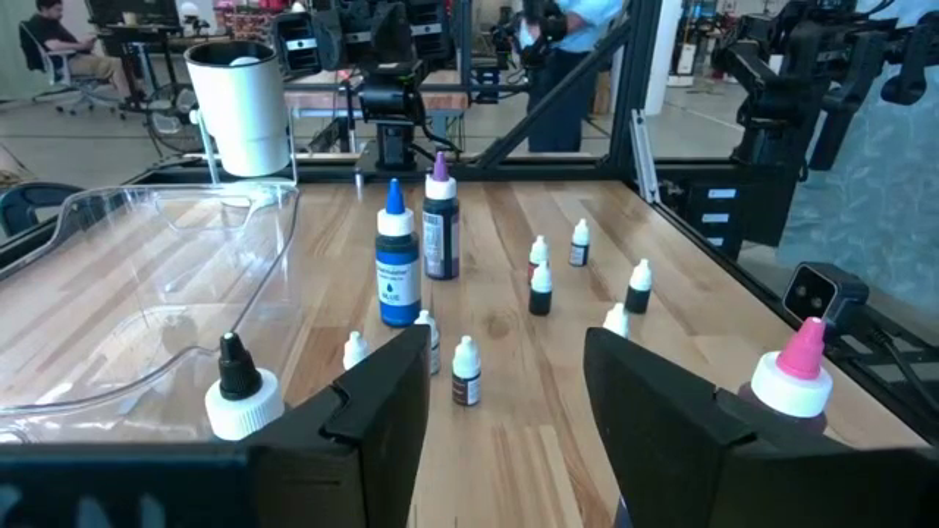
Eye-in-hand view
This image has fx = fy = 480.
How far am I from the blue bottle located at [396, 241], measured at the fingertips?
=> approximately 26.4 cm
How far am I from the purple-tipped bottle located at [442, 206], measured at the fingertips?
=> approximately 33.6 cm
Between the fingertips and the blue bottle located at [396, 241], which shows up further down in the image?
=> the fingertips
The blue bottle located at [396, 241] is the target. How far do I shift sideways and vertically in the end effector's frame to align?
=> left by 6.9 cm / down by 4.8 cm
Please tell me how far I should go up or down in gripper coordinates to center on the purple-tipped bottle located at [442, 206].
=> down by 3.9 cm
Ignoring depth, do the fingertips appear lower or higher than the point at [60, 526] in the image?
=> higher
